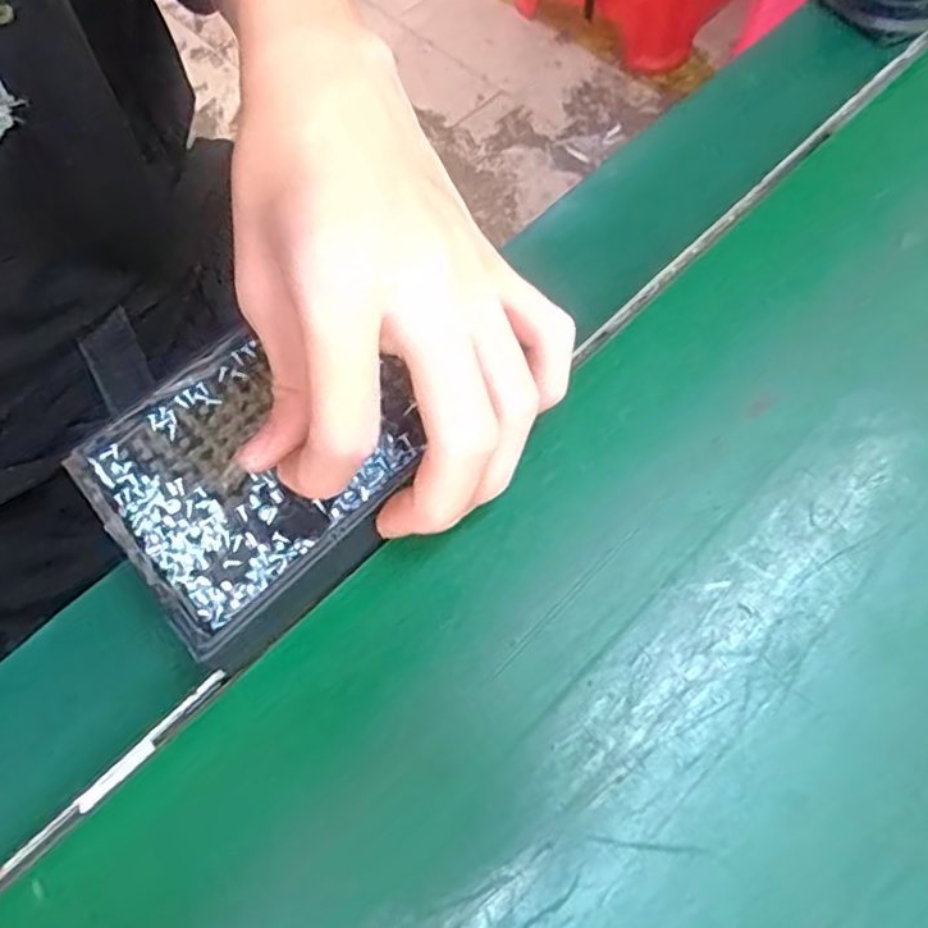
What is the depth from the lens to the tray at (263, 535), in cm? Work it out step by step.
Opposite edges: (138, 574), (408, 371)
Real span across the view ≈ 11.2 cm
Span in pixels = √((408 - 138)² + (574 - 371)²) = 338 px
Focal length ≈ 760 px
Depth = focal length · real span / span in pixels = 760 · 11.2 / 338 = 25.2 cm
